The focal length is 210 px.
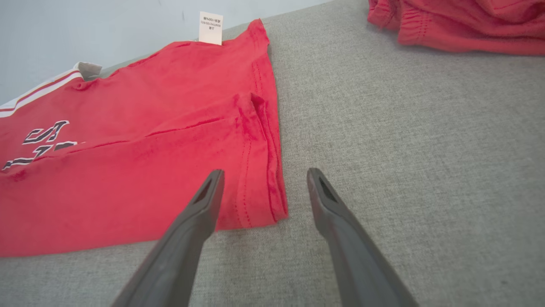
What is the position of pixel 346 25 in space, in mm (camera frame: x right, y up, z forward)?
(78, 151, 218)

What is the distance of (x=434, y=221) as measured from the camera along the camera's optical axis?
103mm

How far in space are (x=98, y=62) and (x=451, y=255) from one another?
2.302 feet

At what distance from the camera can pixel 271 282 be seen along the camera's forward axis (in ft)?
0.34

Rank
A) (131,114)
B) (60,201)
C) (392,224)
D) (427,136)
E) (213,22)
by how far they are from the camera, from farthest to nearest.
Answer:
(213,22) > (131,114) > (60,201) > (427,136) > (392,224)

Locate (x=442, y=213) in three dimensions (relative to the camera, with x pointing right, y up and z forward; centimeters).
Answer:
(8.6, -2.3, 10.4)

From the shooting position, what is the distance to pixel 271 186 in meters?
0.12

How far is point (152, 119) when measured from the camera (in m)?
0.19

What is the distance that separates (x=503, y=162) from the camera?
0.360ft

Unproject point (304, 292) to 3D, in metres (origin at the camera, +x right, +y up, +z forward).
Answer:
(0.015, -0.060, 0.100)

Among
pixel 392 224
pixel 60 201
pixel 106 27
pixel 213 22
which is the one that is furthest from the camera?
pixel 106 27

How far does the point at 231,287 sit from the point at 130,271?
6.4 centimetres

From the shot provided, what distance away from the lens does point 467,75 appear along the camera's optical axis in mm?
146

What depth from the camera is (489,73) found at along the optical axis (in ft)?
0.47

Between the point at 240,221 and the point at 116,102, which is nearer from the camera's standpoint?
the point at 240,221

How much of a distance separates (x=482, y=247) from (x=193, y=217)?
130mm

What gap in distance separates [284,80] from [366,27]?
108 mm

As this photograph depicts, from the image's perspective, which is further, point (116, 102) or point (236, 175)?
point (116, 102)

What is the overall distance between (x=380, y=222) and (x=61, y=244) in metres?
0.20

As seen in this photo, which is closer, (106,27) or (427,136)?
(427,136)

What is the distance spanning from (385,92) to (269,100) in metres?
0.09

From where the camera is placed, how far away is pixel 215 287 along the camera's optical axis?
0.357 feet

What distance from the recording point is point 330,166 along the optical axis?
0.13 metres
